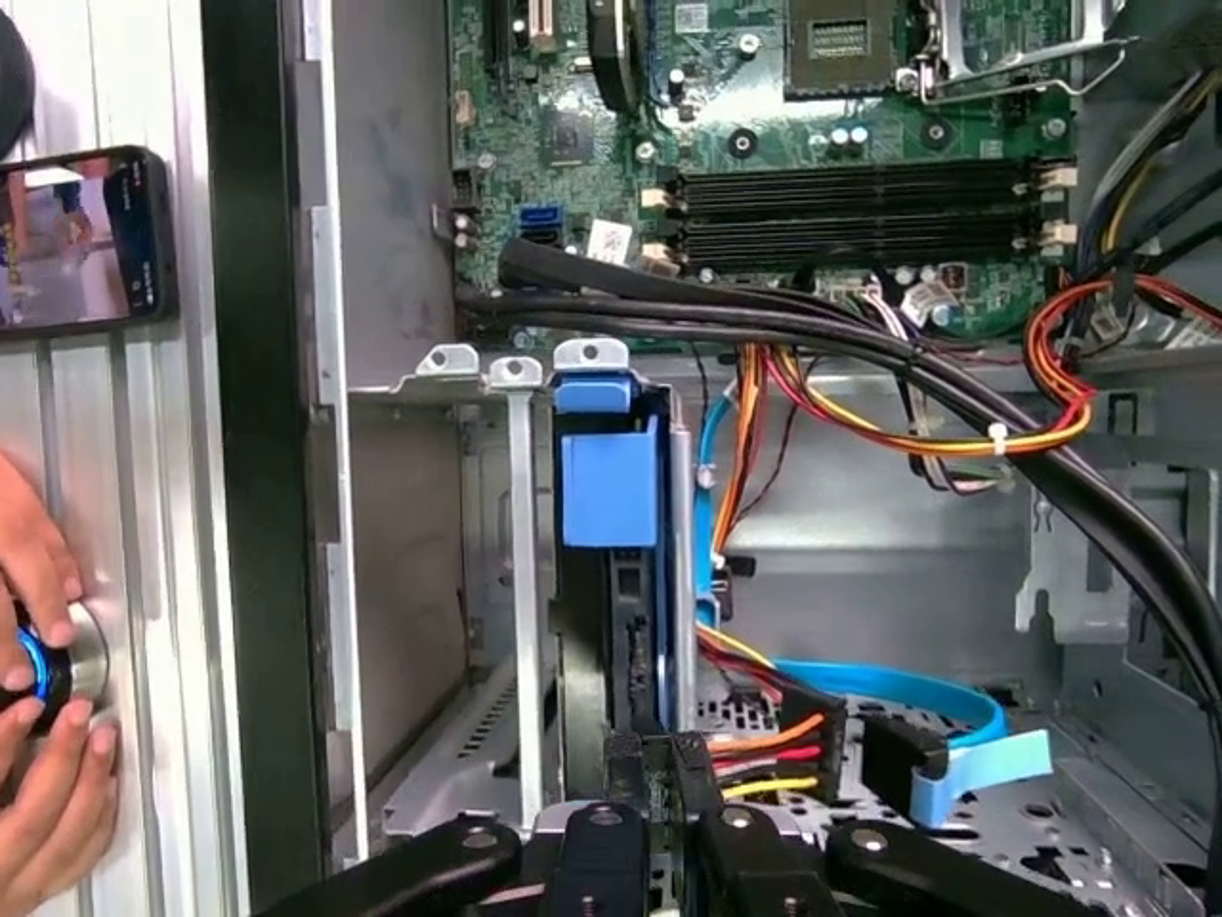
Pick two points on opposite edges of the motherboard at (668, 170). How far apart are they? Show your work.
Real span ≈ 22.8 cm
Edge pixels: (455, 170), (1045, 170)
Apparent span = 1045 - 455 = 590 px
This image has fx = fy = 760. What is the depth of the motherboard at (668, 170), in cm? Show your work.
Depth = focal length · real span / apparent span = 760 · 22.8 / 590 = 29.4 cm
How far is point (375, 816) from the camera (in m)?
0.19
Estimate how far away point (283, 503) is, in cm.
16.8
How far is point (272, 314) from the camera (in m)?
0.17
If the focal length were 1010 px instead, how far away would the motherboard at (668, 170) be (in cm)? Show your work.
Depth = focal length · real span / apparent span = 1010 · 22.8 / 590 = 39.0 cm
